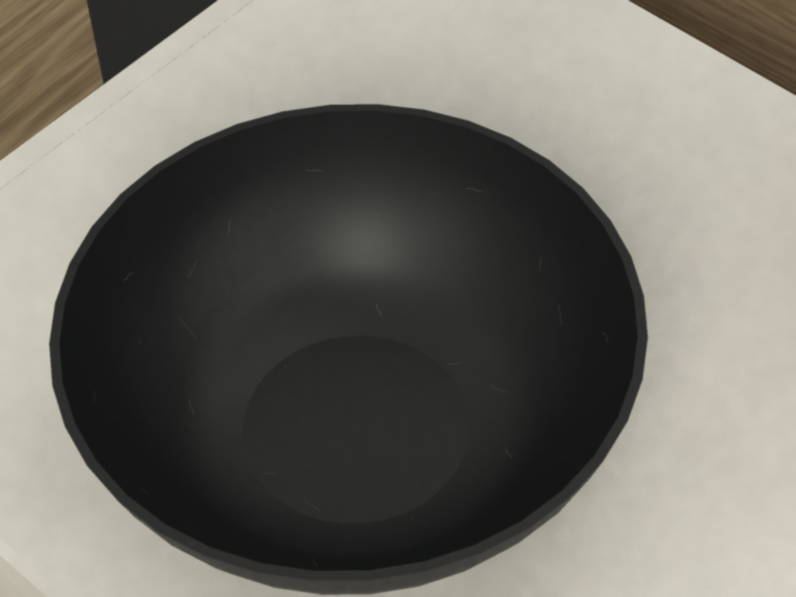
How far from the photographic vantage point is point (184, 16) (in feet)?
7.518

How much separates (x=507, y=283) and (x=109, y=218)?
12.9 cm

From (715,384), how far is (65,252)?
0.737 ft

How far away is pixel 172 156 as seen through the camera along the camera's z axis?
609mm

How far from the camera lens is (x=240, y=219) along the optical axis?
62.8cm

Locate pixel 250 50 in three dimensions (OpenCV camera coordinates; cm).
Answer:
(-5.5, -9.3, 72.2)

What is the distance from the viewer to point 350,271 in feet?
2.095

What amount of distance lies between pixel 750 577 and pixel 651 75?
0.692 feet

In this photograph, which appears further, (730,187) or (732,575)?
(730,187)

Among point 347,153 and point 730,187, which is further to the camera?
point 730,187

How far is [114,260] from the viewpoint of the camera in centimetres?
59.9

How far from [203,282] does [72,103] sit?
97.8 centimetres

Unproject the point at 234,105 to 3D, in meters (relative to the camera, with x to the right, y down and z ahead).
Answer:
(-0.060, -0.070, 0.704)

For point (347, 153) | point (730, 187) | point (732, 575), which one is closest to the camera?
point (732, 575)

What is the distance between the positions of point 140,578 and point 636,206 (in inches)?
8.53

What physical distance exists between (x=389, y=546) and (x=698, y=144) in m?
0.200

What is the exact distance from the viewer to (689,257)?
655mm

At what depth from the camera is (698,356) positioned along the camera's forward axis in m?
0.630

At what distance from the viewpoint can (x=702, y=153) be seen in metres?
0.684

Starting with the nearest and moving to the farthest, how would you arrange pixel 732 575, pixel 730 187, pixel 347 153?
pixel 732 575
pixel 347 153
pixel 730 187

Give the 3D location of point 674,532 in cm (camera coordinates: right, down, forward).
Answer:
(8.4, 7.1, 58.9)

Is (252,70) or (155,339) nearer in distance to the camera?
(155,339)

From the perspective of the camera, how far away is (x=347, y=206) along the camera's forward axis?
63.5 cm
